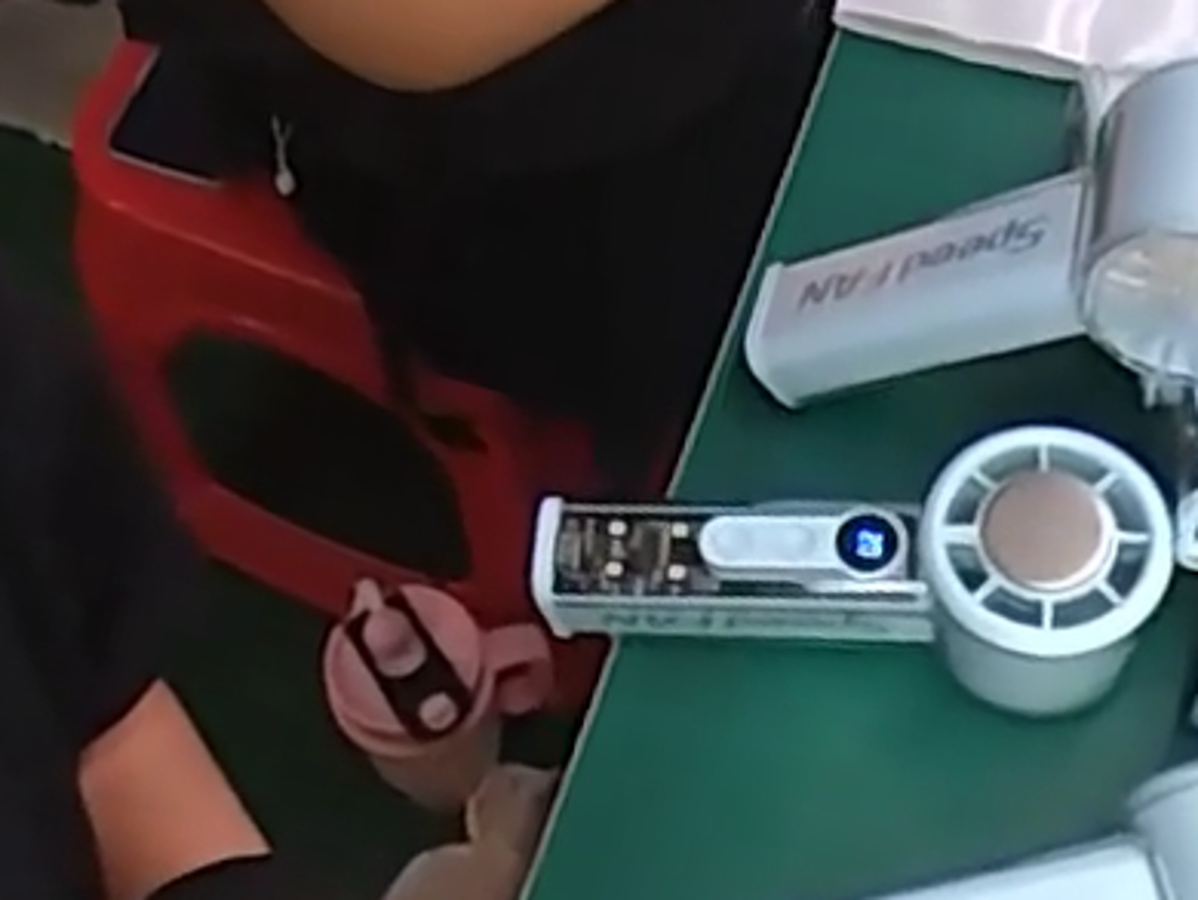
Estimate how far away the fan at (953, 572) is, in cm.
45.6
